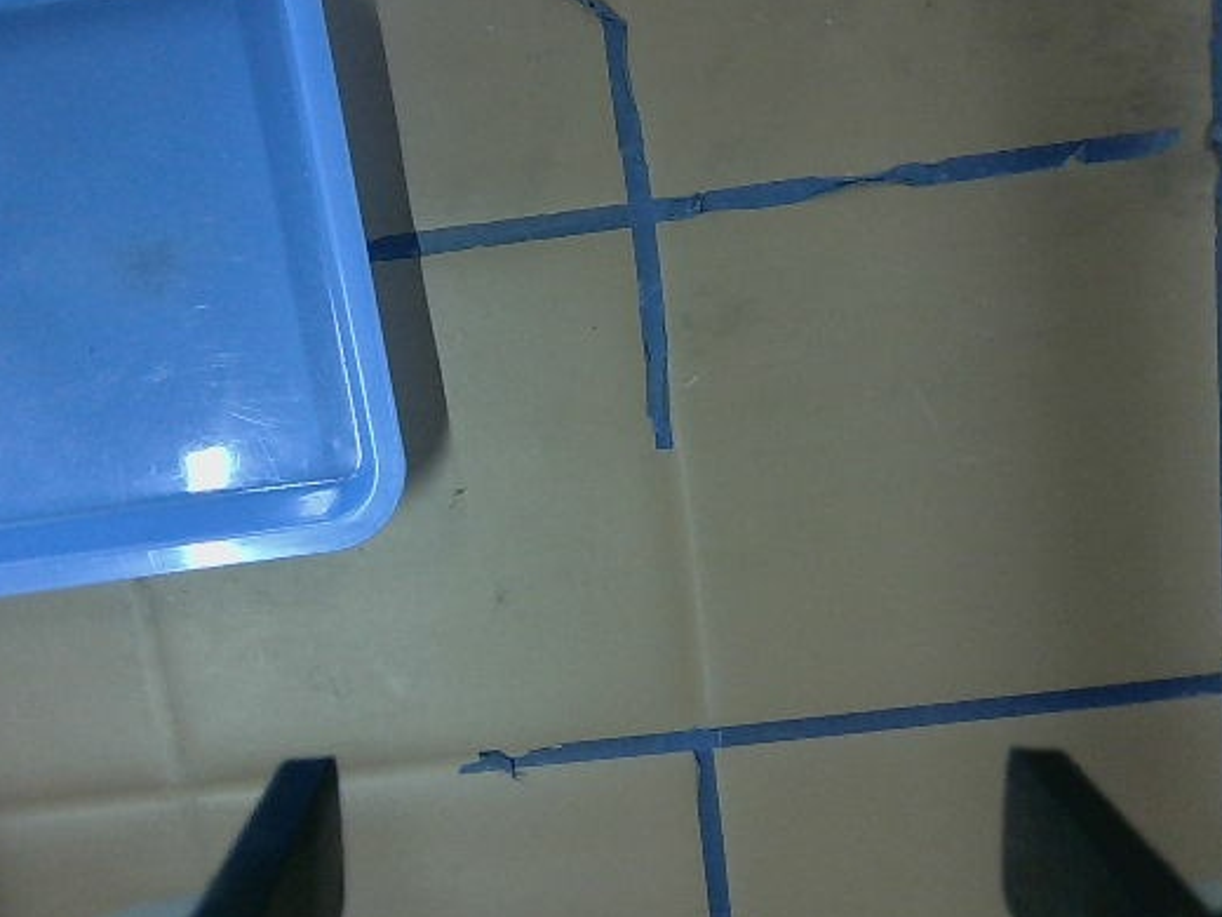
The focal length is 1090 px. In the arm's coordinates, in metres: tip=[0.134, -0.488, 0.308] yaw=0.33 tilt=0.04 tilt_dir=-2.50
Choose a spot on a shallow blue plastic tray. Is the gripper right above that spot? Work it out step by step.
Shallow blue plastic tray: pixel (106, 365)
Where the gripper would land: (643, 425)
Gap right in the image ≈ -0.233 m
Gap up in the image ≈ 0.031 m
Image right, in the arm's axes = (cos(yaw), sin(yaw)) = (cos(0.33), sin(0.33)) = (0.946, 0.324)
Image up, in the arm's axes = (-sin(yaw), cos(yaw)) = (-0.324, 0.946)
Move = gap right * image right + gap up * image up = -0.233 * (0.946, 0.324) + 0.031 * (-0.324, 0.946) = (-0.230, -0.046) m
Target = tip + move = (0.134, -0.488) + (-0.230, -0.046) = (-0.096, -0.534) m
Length of the move = sqrt((-0.230)^2 + (-0.046)^2) = 0.235 m
Lined up (within 0.02 m)? 0.235 >= 0.02, so no
